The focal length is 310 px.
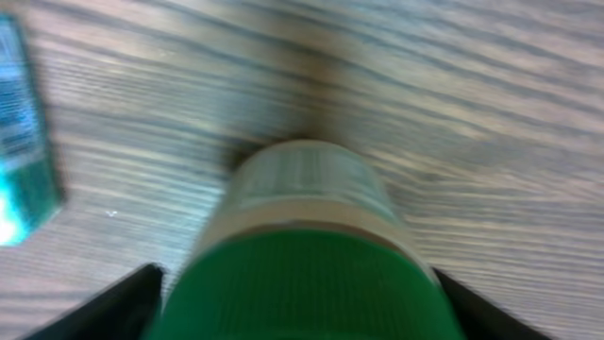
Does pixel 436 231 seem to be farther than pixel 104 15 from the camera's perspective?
Yes

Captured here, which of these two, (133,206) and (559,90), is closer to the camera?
(559,90)

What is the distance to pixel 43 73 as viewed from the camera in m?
0.108

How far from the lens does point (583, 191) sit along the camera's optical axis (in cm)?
12.2

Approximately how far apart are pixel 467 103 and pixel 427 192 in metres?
0.037

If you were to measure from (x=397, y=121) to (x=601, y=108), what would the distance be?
0.073m

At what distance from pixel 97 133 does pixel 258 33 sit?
0.072 meters

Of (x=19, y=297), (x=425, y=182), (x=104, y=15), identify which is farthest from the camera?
(x=19, y=297)

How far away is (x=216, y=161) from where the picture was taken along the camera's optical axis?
120 mm

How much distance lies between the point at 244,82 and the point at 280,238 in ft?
0.213

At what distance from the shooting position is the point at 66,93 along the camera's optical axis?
0.111 metres

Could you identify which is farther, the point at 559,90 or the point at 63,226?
the point at 63,226

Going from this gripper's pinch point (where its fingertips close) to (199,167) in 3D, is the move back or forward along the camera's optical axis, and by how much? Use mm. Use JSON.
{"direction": "forward", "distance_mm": 27}

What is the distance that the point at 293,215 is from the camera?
70 mm

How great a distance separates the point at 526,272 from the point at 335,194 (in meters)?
0.116

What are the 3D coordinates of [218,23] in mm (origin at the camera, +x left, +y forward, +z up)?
(27, 102, 48)

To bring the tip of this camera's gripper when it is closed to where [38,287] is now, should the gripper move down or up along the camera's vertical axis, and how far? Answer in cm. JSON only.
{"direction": "down", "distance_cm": 2.3}

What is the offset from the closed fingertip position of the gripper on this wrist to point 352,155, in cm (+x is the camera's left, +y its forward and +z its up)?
(-2.0, 2.1, 4.0)

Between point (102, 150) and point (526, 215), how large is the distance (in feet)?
0.573

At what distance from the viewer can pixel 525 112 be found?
111mm

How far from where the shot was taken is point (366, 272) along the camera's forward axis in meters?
0.060

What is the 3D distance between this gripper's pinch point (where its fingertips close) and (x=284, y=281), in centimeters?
4.1

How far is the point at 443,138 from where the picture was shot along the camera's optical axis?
115 mm

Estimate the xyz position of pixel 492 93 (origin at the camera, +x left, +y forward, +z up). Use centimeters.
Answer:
(-6.9, 10.9, 2.7)

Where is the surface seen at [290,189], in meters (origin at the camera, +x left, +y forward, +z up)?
(0.002, 0.083, -0.006)

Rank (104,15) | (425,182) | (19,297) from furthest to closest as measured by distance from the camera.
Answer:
(19,297)
(425,182)
(104,15)

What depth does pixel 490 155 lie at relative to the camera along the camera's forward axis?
0.385 feet
